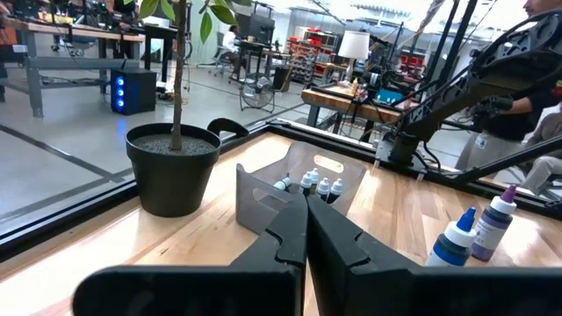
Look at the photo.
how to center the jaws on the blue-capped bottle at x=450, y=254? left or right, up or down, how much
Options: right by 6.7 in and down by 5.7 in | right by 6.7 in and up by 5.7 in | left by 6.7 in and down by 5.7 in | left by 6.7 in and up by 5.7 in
right by 6.7 in and down by 5.7 in
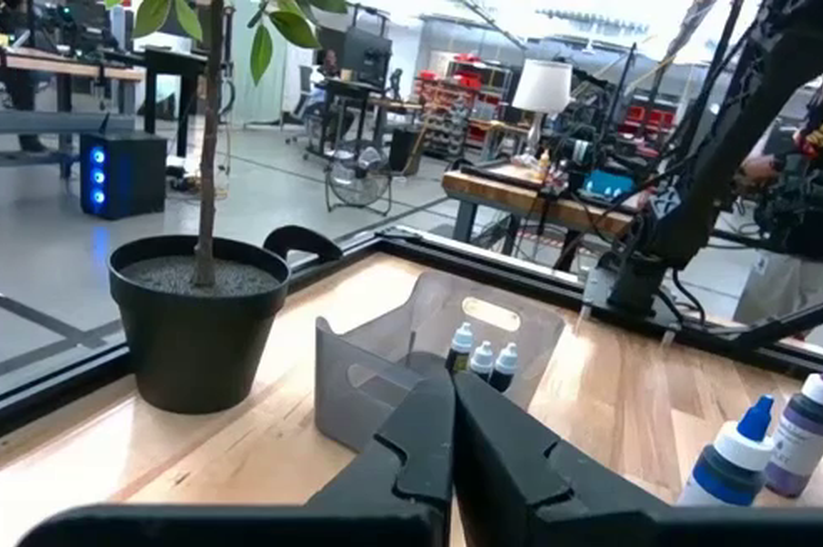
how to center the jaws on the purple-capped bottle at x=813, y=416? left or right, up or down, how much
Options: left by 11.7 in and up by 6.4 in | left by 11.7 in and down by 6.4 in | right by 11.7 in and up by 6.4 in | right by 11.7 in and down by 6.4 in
right by 11.7 in and down by 6.4 in
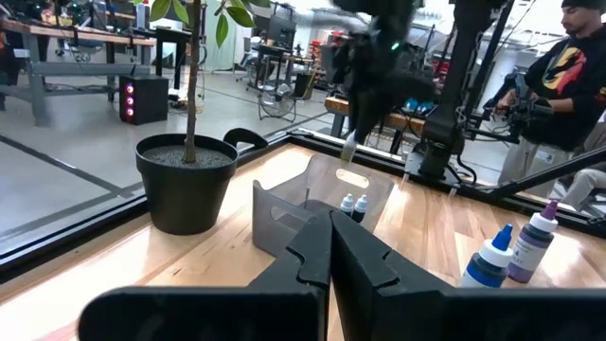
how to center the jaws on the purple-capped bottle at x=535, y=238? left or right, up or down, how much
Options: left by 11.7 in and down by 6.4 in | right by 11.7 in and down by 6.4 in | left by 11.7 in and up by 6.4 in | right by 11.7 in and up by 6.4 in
right by 11.7 in and down by 6.4 in
